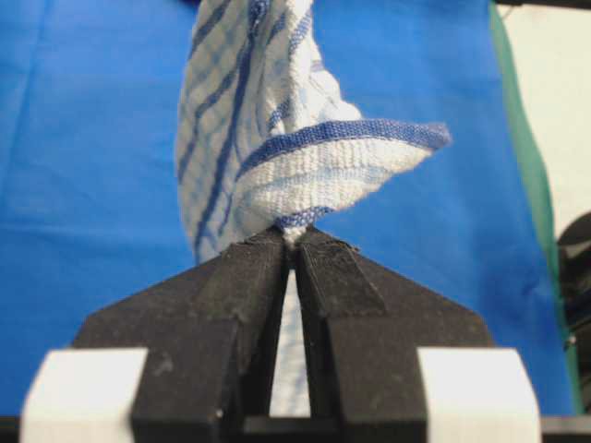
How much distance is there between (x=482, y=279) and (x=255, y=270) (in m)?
0.442

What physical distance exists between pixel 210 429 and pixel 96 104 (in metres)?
0.508

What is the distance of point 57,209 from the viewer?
0.490 metres

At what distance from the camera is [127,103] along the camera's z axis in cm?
54.2

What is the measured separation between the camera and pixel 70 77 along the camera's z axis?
21.49 inches

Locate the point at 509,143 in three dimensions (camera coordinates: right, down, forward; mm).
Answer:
(224, -73, 587)

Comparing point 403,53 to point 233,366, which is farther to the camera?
point 403,53

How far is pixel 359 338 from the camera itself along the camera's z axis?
0.089 m

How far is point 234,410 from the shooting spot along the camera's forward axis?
0.286 ft

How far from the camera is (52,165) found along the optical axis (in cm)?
50.6

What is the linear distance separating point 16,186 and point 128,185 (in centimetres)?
9.3

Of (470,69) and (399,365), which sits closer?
(399,365)

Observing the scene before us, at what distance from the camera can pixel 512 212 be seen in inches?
21.73

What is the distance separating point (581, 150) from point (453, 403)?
61.7 cm

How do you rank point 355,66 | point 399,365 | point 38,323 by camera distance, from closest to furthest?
point 399,365, point 38,323, point 355,66

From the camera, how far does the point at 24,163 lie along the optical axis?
0.503 meters

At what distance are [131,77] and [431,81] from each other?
300 millimetres

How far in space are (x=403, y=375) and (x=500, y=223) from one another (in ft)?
1.642

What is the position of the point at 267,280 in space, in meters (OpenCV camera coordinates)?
(-0.004, 0.013, 0.117)

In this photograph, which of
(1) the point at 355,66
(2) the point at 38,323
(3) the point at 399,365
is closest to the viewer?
(3) the point at 399,365

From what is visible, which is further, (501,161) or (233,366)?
(501,161)

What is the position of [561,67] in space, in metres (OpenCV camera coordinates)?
(0.311, -0.168, 0.657)

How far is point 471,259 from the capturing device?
0.524 metres
